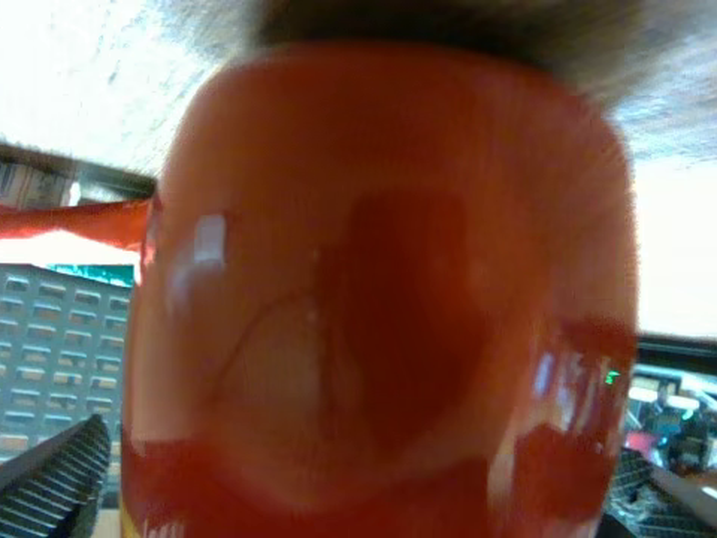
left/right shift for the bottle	right 0.6 cm
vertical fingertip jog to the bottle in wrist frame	up 3.9 cm
